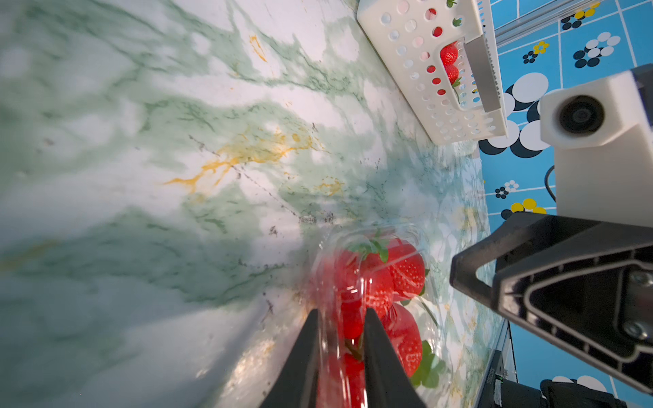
[request] how much do we shift the wrist sideways to center the fingers on the red strawberry at (400, 325)
Give it in mm. Just the number. Use signs: + is right.
[reply] +35
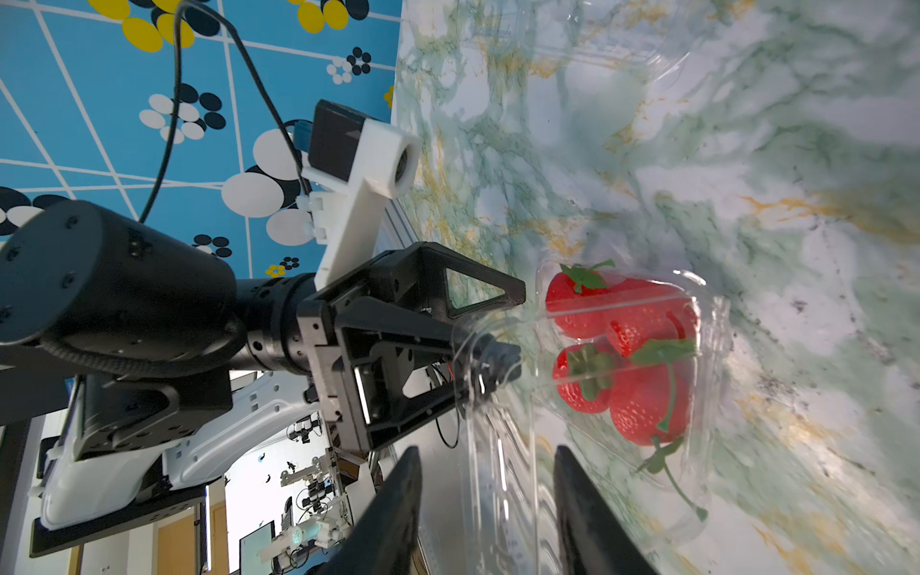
[request] how much do we shift the wrist sideways to center the fingers on the red strawberry at (640, 394)
Give it in mm. Just the number. Count right as positive.
[reply] +74
